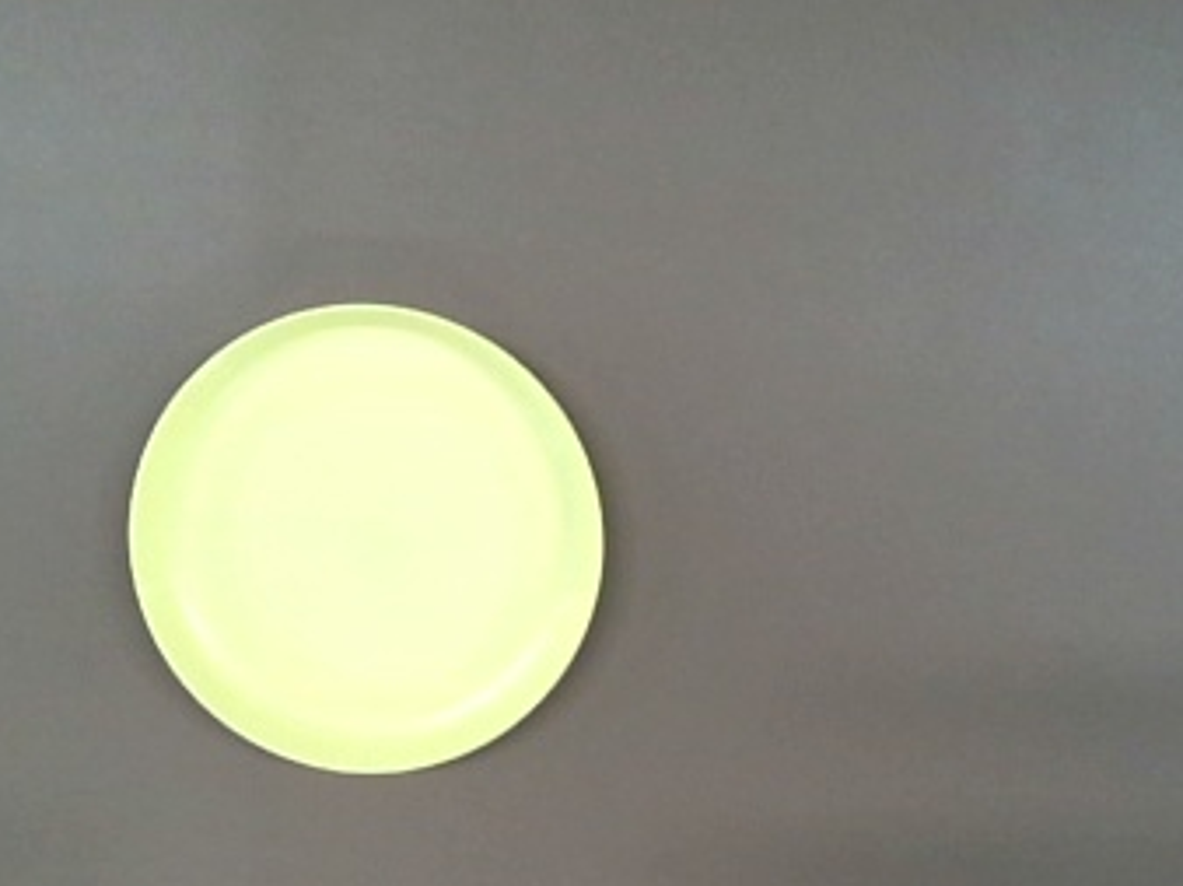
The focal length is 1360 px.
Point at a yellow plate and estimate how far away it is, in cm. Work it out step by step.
Position in the image: (362, 520)
Edge pixels: (199, 371), (533, 705)
Span in pixels = √((533 − 199)² + (705 − 371)²) = 472 px
True span ≈ 18.5 cm
Distance from the camera = focal length × true span / span in pixels = 1360 × 18.5 / 472 = 53.3 cm
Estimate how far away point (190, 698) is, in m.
0.56
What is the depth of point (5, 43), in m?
0.51
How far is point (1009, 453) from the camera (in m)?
0.55
